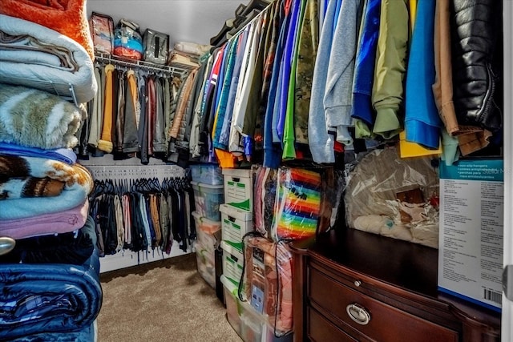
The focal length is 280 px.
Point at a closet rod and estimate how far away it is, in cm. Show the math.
Pixel: (135, 171)
Opposite edges: (90, 171), (184, 171)
Span in the image = 184 − 90 = 94 px
Physical span ≈ 101.4 cm
Depth = focal length × physical span ÷ span in the image = 280 × 101.4 ÷ 94 = 302.0 cm
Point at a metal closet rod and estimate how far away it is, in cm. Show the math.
Pixel: (140, 65)
Opposite edges: (94, 57), (187, 72)
Span in the image = √((187 − 94)² + (72 − 57)²) = 94 px
Physical span ≈ 98.3 cm
Depth = focal length × physical span ÷ span in the image = 280 × 98.3 ÷ 94 = 292.8 cm
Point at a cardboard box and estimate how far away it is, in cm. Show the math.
Pixel: (471, 230)
Opposite edges: (473, 159), (474, 302)
Span in the image = √((474 − 473)² + (302 − 159)²) = 143 px
Physical span ≈ 47.0 cm
Depth = focal length × physical span ÷ span in the image = 280 × 47.0 ÷ 143 = 92.0 cm
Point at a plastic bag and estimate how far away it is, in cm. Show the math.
Pixel: (268, 281)
Opposite edges: (258, 236), (280, 335)
Span in the image = √((280 − 258)² + (335 − 236)²) = 101 px
Physical span ≈ 56.8 cm
Depth = focal length × physical span ÷ span in the image = 280 × 56.8 ÷ 101 = 157.5 cm
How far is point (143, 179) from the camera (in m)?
3.110
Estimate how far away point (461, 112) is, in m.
0.868
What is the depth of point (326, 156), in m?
1.210
